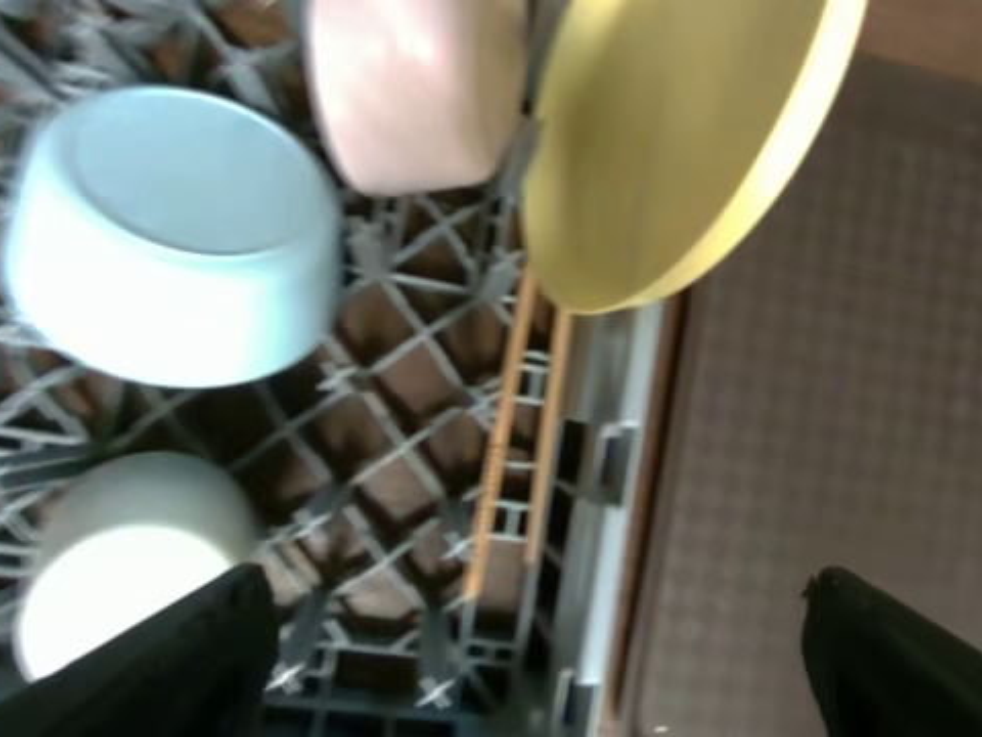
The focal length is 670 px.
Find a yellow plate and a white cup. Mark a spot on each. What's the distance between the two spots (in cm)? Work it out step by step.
Yellow plate: pixel (688, 84), depth: about 24.8 cm
White cup: pixel (170, 244), depth: about 20.4 cm
Difference in the image plane: about 18.3 cm
Depth difference = 24.8 - 20.4 = 4.4 cm
Total distance = sqrt(difference in the image plane^2 + depth difference^2) = sqrt(18.3^2 + 4.4^2) = 18.8 cm
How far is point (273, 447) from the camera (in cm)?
31.2
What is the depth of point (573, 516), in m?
0.284
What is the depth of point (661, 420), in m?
0.352
